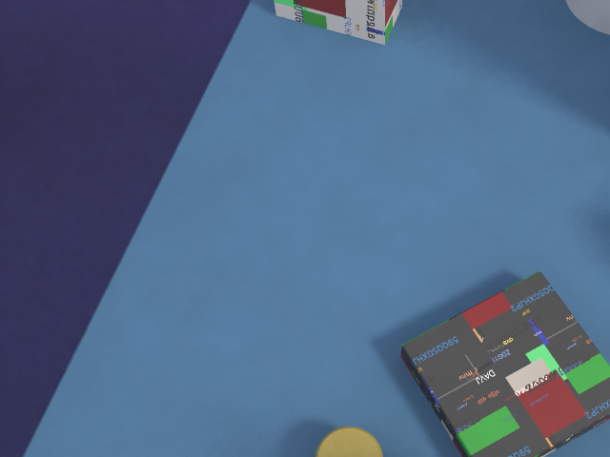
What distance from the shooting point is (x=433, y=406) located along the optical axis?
0.532 metres

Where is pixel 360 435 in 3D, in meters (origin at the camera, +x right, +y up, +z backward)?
(0.031, -0.116, -0.505)

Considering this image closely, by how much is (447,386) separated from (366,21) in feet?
0.899

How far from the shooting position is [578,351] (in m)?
0.523

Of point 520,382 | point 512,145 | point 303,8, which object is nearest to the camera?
point 520,382

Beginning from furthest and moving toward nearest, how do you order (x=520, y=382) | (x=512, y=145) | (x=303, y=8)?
(x=303, y=8) > (x=512, y=145) > (x=520, y=382)

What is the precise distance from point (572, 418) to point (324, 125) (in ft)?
0.851

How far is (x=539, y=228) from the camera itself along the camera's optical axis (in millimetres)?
586

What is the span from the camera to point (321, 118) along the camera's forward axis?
0.639 metres

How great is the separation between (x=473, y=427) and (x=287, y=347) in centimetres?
12.4

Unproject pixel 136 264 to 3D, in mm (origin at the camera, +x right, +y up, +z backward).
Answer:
(-111, -24, -597)

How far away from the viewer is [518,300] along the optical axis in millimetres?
541

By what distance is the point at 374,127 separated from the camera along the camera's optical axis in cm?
63.2

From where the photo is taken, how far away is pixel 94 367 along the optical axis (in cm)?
56.5

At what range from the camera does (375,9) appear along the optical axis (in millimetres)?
634

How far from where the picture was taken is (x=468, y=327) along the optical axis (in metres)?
0.535

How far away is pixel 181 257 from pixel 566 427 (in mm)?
262

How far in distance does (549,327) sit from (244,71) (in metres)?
0.287

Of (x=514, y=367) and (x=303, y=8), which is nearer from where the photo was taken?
(x=514, y=367)

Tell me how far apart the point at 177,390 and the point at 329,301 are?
10.9 cm

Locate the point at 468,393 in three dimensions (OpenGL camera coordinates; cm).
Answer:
(9.3, -9.4, -51.7)

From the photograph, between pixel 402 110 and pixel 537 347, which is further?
pixel 402 110
